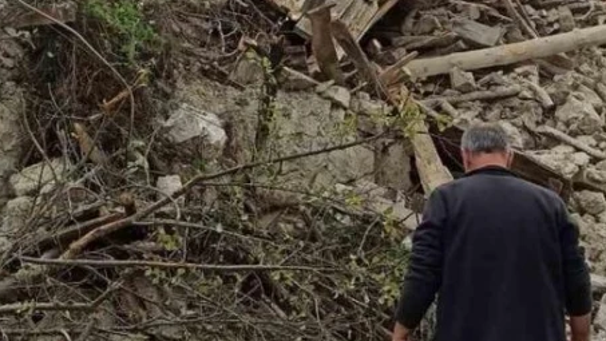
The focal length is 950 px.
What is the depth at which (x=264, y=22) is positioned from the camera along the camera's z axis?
6831 mm

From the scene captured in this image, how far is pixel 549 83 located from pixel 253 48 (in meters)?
2.51

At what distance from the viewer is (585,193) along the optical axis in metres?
6.77

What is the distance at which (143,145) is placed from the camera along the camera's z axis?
5.10 metres

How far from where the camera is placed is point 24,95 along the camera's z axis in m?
5.27

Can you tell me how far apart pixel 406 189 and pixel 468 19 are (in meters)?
1.76

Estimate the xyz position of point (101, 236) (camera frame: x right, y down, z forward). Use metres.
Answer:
(-0.99, 0.32, 4.72)

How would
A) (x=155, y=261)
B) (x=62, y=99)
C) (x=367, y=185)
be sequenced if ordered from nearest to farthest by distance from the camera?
(x=155, y=261) < (x=62, y=99) < (x=367, y=185)

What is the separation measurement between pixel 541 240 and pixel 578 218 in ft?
11.2

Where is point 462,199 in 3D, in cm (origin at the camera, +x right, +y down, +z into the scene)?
(56, 10, 338)

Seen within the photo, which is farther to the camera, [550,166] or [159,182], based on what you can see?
[550,166]

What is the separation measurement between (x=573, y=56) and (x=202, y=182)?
13.5 ft

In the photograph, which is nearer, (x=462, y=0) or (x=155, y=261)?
(x=155, y=261)

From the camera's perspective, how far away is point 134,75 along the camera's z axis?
17.5 ft

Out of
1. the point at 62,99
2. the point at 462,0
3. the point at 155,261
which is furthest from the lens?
the point at 462,0

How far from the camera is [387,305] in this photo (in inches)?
204

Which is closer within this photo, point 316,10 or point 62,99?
point 62,99

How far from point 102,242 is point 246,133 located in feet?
4.97

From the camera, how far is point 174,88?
572 cm

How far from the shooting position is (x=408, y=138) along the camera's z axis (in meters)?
6.35

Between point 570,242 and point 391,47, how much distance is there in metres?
4.14

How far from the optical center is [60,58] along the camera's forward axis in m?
5.29

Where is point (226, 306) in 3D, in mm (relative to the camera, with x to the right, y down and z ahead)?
(-371, 656, 4710)
